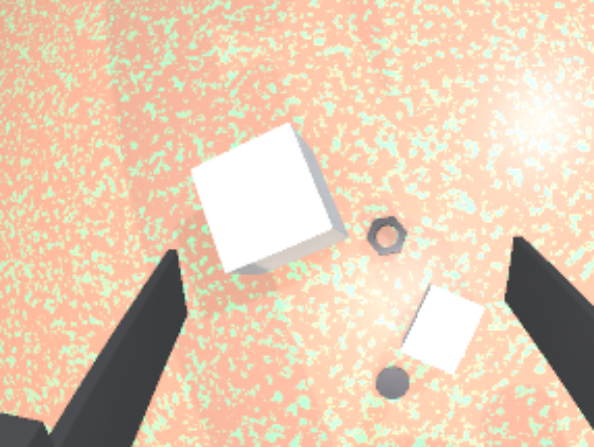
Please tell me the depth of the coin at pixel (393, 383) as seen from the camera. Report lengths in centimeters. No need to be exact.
24 centimeters
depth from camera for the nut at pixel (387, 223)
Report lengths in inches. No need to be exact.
9 inches
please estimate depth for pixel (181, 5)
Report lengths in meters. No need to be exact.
0.30 meters
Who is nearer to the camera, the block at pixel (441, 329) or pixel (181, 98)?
The block at pixel (441, 329)
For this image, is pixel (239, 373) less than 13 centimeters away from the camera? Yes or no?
No
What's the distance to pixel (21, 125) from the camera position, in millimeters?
329 millimeters
